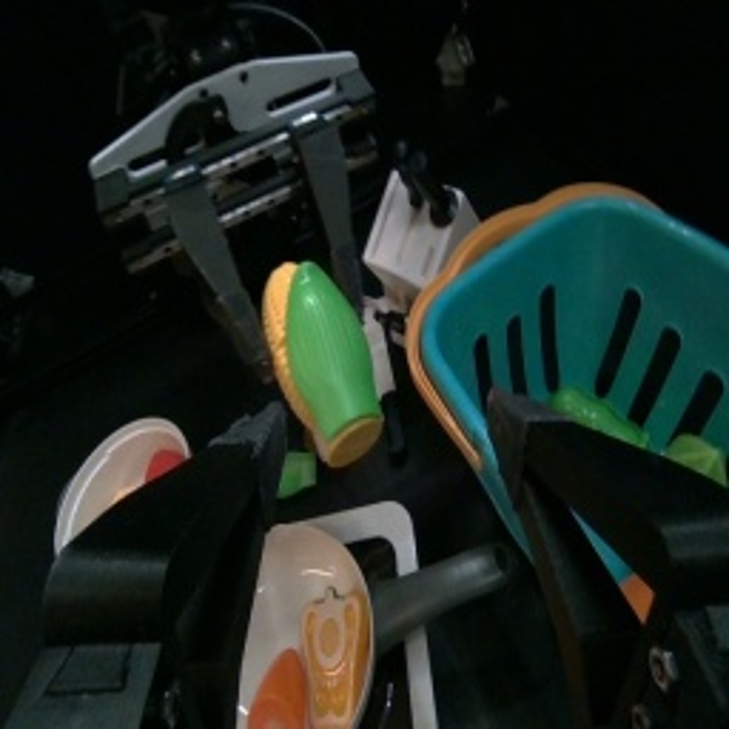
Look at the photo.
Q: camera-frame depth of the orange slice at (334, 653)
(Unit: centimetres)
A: approx. 20.9 centimeters
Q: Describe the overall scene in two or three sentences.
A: Several toy kitchen items sit on a dark surface, including a toy corn cob, a pan with toy food pieces in it, a white bowl and a teal basket nested with an orange one. Another robot gripper reaches in from the upper left, near the corn, while the camera's own dark gripper fingers frame the bottom of the view. A white block holding black-handled items stands in the background.
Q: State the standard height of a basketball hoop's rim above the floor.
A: 10 feet (about 3.05 m)
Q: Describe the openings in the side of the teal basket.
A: A row of long, narrow slots
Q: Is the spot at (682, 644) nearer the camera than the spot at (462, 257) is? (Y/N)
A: Y
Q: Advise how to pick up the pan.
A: Grip it by its dark handle and keep it level.
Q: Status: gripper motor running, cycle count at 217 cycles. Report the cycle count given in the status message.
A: 217 cycles
